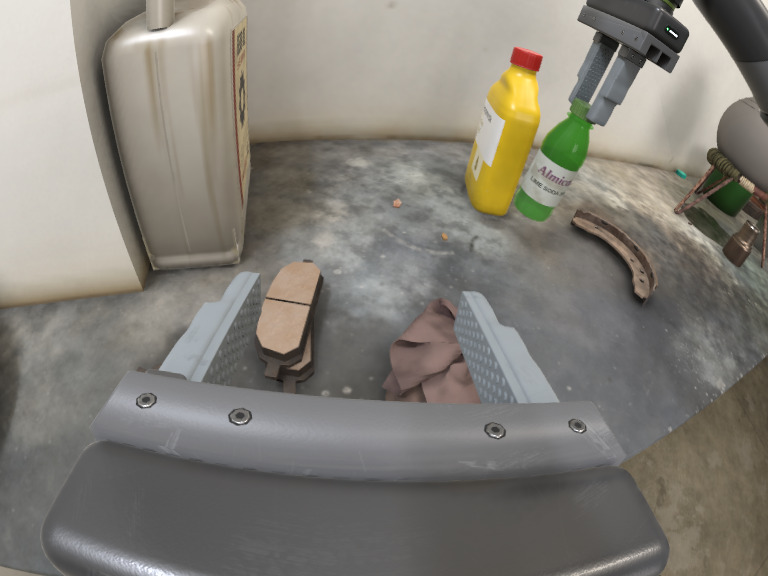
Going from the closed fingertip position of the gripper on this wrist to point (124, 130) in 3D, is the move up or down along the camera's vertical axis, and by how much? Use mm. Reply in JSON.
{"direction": "up", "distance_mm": 133}

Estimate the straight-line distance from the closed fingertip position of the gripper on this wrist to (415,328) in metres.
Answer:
0.136

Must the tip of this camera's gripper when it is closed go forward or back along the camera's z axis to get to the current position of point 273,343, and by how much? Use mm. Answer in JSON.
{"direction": "forward", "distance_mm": 117}

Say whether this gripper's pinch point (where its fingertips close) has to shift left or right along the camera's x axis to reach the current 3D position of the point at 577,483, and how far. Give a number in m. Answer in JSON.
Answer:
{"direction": "right", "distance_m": 0.046}

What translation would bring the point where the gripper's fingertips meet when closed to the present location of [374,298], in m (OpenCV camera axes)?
(0.001, 0.004, 0.208)

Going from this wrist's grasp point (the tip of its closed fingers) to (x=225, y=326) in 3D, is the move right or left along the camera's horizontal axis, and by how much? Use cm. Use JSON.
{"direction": "left", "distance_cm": 4.1}

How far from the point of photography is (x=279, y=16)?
0.441 meters

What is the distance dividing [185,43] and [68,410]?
307 mm

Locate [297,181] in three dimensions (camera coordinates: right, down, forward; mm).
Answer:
(-120, -148, 505)

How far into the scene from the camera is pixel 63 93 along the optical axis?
0.588 ft

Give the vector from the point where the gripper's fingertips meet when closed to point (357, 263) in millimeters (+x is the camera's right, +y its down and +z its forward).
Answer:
(-18, -32, 240)

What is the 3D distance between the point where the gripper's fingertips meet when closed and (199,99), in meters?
0.215

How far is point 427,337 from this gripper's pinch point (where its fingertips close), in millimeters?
136

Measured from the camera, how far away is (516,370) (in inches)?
4.40

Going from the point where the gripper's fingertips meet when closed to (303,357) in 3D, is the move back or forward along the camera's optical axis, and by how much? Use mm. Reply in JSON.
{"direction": "forward", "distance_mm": 131}

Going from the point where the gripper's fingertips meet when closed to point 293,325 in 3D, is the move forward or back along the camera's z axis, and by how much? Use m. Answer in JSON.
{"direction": "forward", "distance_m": 0.132}

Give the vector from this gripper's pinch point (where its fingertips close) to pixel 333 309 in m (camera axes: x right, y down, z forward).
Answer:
(-0.037, 0.014, 0.191)

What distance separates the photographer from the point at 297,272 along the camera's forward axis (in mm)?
337

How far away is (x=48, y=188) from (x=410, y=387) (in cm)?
33.9

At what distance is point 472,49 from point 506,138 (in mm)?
261
